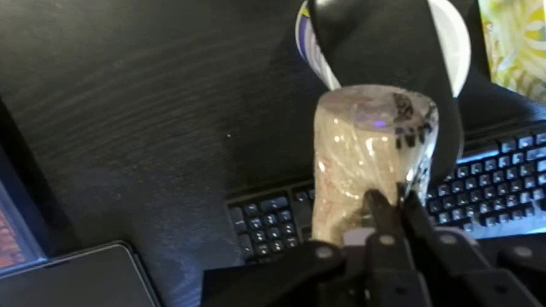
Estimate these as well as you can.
[request] Please determine whether the roll at x=371, y=147 is closer to the camera than pixel x=111, y=135.
[reply] yes
[request] whats closer to the camera pixel x=107, y=265 or pixel x=318, y=15
[reply] pixel x=318, y=15
[request] Range to pixel x=288, y=198?
[reply] 558 mm
[request] If I drew a straight line from pixel x=318, y=15 to the roll at x=371, y=147, how long would it be?
[reply] 147 mm
[request] What distance is pixel x=234, y=196 from the camera at?
[reply] 577 mm
[request] Depth to pixel x=248, y=223, please.
[reply] 565 mm
[request] What distance separates pixel x=107, y=265 from pixel x=234, y=196?
[reply] 184 mm
[request] From this vantage point, how far off is pixel x=277, y=299?
[reply] 100 mm
